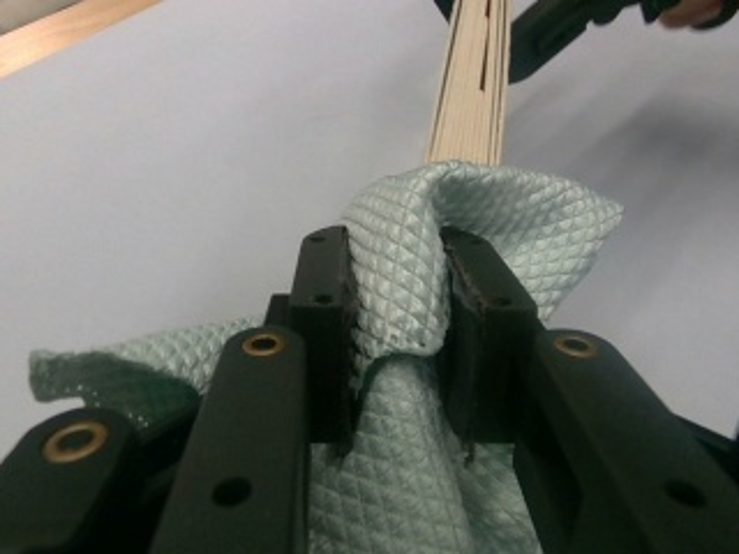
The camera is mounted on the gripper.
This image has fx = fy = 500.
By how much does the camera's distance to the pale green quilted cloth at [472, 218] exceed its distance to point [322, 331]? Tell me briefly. Depth difference is 3.0 centimeters.
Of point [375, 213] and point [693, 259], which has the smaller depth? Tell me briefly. The closer one is point [375, 213].
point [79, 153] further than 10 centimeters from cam yes
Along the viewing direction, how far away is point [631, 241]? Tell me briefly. Depth: 25.6 centimeters.
